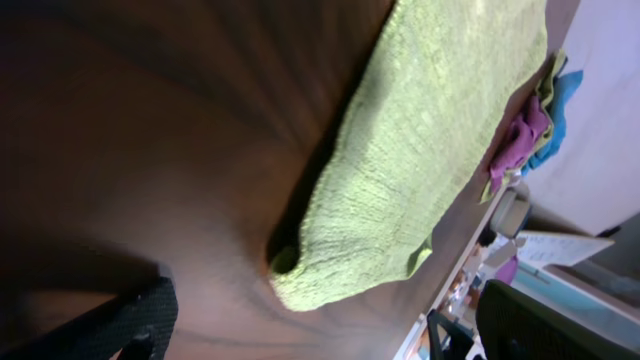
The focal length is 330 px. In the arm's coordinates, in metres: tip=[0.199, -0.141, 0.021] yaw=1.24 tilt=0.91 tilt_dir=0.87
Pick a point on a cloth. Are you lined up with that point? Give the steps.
Cloth: pixel (461, 48)
Spot straight below the gripper: (237, 230)
Offset right in the image ~ 0.164 m
Offset up in the image ~ 0.018 m
Image right, in the arm's axes = (cos(yaw), sin(yaw)) = (cos(1.24), sin(1.24)) = (0.325, 0.946)
Image up, in the arm's axes = (-sin(yaw), cos(yaw)) = (-0.946, 0.325)
Move = offset right * image right + offset up * image up = 0.164 * (0.325, 0.946) + 0.018 * (-0.946, 0.325) = (0.036, 0.161) m
Goal = tip + move = (0.199, -0.141) + (0.036, 0.161) = (0.235, 0.020) m
Length of the move = sqrt(0.036**2 + 0.161**2) = 0.165 m
Lined up (within 0.02 m)? 0.165 >= 0.02, so no
